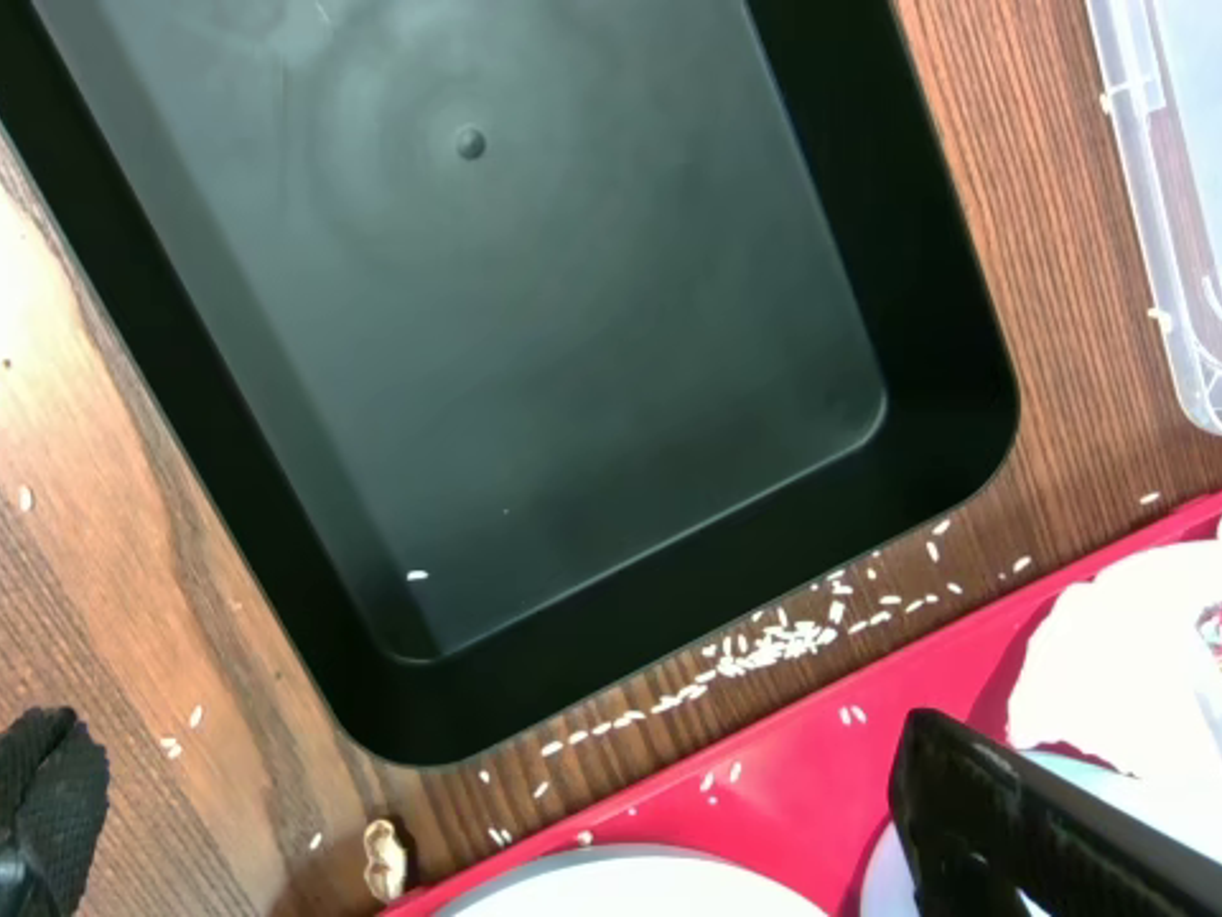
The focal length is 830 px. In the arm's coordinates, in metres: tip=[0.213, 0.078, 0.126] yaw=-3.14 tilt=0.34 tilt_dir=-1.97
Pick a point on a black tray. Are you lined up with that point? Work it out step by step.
Black tray: at (533, 268)
Going straight down, the gripper lands at: (424, 512)
Error right in the image ≈ 0.028 m
Error up in the image ≈ 0.067 m
Image right, in the arm's axes = (cos(yaw), sin(yaw)) = (cos(-3.14), sin(-3.14)) = (-1.000, -0.002)
Image up, in the arm's axes = (-sin(yaw), cos(yaw)) = (0.002, -1.000)
Move = error right · image right + error up · image up = 0.028 · (-1.000, -0.002) + 0.067 · (0.002, -1.000) = (-0.028, -0.067) m
Goal = tip + move = (0.213, 0.078) + (-0.028, -0.067) = (0.185, 0.011) m
Distance to move = √((-0.028)² + (-0.067)²) = 0.073 m
Lined up (within 0.02 m)? 0.073 ≥ 0.02, so no
